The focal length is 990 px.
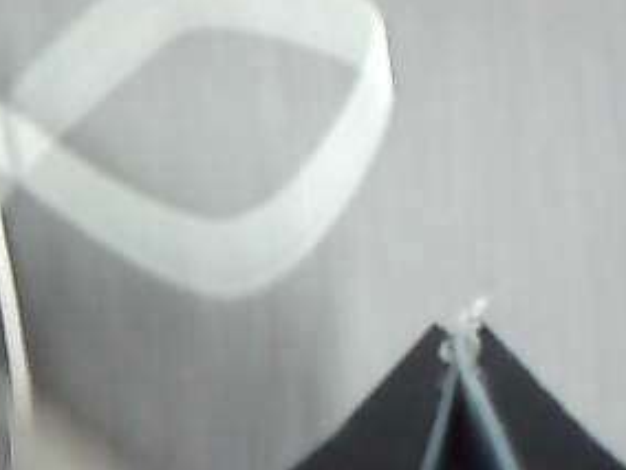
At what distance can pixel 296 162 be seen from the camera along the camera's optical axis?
0.533 m

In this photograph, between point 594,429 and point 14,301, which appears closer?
point 594,429

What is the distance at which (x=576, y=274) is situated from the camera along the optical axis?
46.7 centimetres

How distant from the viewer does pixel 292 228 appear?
1.683ft

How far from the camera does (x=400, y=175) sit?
515 millimetres

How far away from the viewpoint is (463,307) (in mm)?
472

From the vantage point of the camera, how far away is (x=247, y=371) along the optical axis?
48.0 cm

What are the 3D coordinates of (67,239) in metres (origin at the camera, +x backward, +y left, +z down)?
(-0.538, 0.123, 0.001)

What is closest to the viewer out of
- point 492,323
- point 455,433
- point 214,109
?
point 455,433

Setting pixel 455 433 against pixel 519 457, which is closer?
pixel 519 457

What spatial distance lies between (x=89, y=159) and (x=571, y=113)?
10.27 inches

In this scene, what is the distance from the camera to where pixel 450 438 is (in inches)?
4.50

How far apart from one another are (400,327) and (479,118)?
126 millimetres

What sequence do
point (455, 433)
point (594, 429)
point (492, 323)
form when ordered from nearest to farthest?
1. point (455, 433)
2. point (594, 429)
3. point (492, 323)

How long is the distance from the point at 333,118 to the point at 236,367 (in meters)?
0.145

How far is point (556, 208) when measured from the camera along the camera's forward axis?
485mm

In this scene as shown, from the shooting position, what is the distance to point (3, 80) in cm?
60.1

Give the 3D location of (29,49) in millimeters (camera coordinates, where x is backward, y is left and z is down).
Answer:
(-612, 164, -110)

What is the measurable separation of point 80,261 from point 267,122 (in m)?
0.118

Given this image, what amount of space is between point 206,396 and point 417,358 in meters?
0.373

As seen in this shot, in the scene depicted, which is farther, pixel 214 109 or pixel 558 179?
pixel 214 109

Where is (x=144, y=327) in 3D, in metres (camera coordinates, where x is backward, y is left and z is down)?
(-0.503, 0.079, 0.044)

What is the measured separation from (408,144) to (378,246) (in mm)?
62
